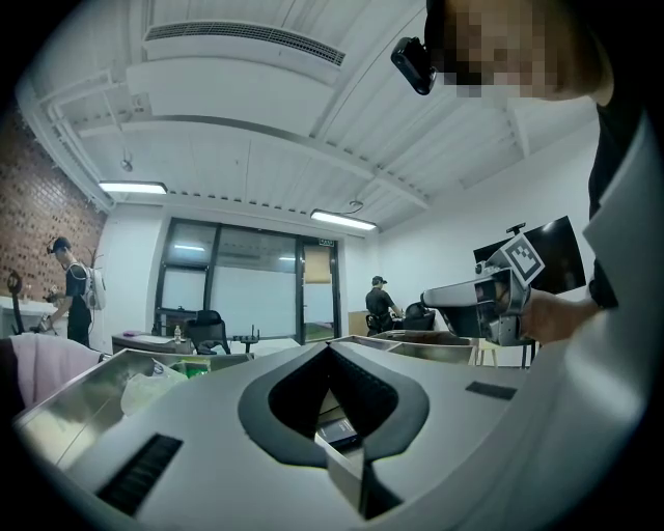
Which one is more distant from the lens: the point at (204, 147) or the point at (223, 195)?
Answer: point at (223, 195)
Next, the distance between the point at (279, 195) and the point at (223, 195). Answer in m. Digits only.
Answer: 1.02
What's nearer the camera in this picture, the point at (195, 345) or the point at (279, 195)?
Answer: point at (195, 345)
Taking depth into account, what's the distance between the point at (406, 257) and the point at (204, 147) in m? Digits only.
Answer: 3.80
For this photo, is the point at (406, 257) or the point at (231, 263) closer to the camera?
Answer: point at (231, 263)
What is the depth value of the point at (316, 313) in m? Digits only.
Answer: 3.25
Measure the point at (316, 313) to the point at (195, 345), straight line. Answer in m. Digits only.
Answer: 2.31
